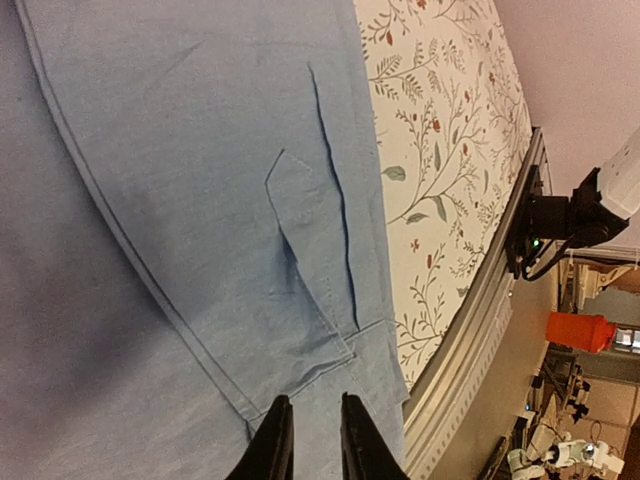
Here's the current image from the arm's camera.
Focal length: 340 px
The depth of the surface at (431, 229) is 0.251 m.
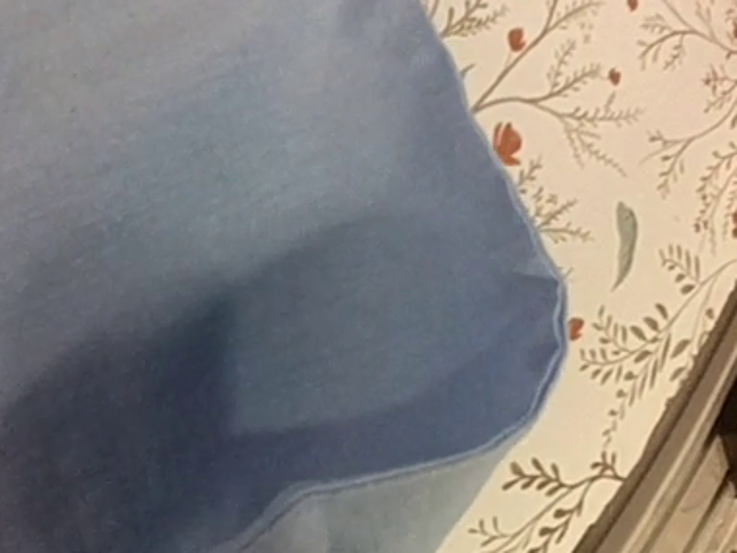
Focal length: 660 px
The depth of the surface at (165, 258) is 0.121 m.
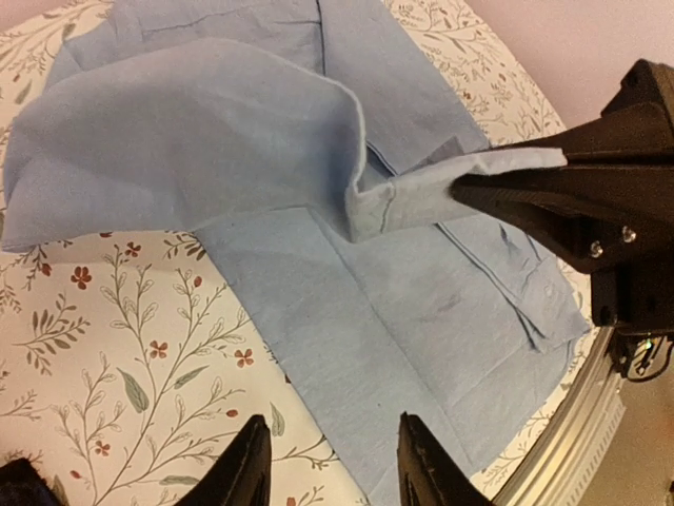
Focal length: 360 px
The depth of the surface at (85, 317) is 0.211 m.
